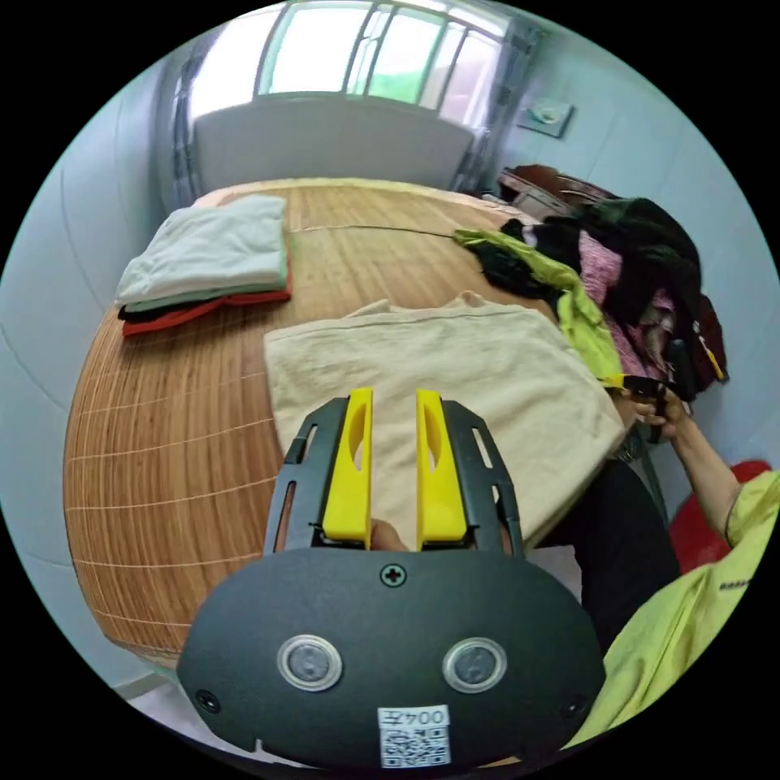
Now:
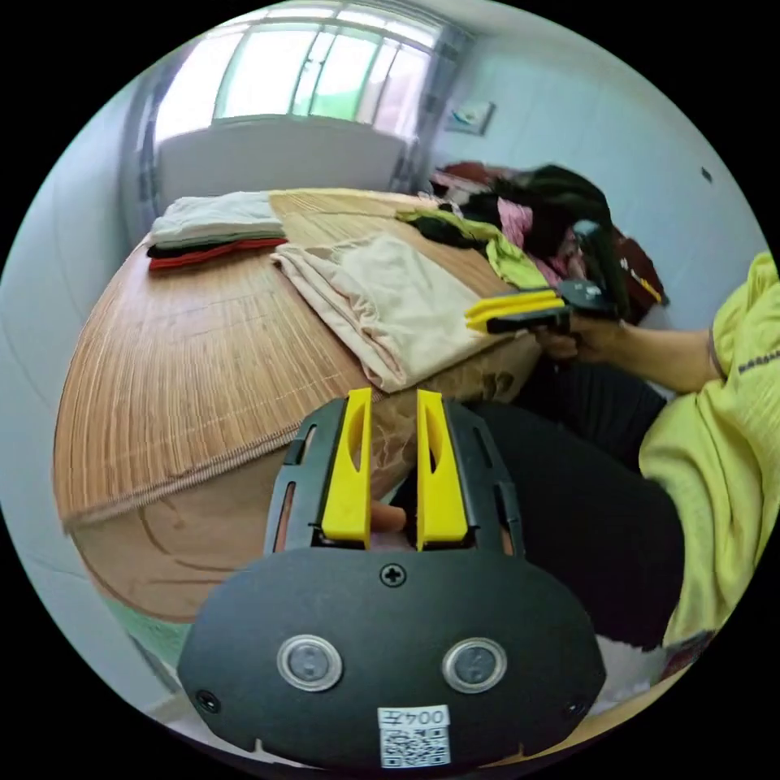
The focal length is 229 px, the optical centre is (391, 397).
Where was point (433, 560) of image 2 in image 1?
on the gripper
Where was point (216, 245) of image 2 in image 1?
[197, 304]
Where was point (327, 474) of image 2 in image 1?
on the gripper
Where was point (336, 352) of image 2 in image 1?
hidden
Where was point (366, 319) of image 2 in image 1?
hidden
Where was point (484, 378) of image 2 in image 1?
hidden
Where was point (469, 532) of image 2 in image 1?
on the gripper
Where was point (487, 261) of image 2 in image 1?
[558, 323]
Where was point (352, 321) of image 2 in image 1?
hidden
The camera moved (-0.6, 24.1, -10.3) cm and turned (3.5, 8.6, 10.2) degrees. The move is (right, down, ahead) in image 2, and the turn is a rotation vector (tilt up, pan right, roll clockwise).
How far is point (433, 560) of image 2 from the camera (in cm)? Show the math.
Same point in image 1: it moves with the camera, so can't triangulate
Estimated depth ~ 4.9 cm
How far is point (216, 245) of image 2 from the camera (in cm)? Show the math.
Same point in image 1: (197, 304)
Lens distortion: too large to triangulate
Estimated depth ~ 33.2 cm
